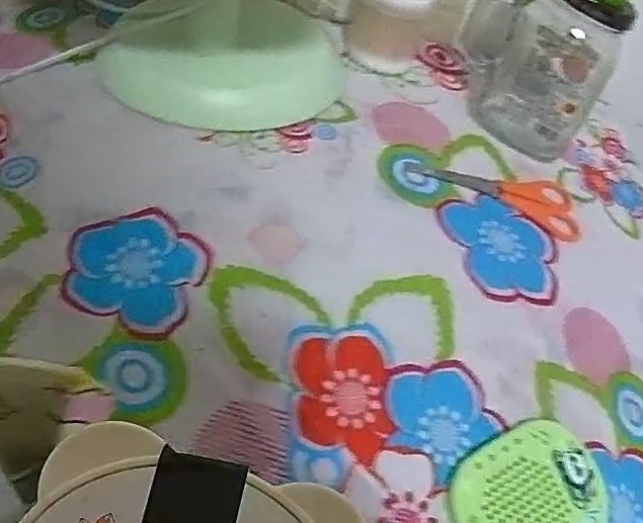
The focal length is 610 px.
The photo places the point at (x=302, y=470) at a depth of 25.6 cm.
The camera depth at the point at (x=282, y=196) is 35.5 cm.
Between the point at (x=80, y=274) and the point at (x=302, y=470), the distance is 14.8 cm.
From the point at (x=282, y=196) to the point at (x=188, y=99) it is 9.3 cm.
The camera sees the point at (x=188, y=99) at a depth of 37.8 cm.
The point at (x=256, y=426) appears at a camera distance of 26.3 cm.
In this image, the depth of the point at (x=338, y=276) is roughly 32.7 cm.
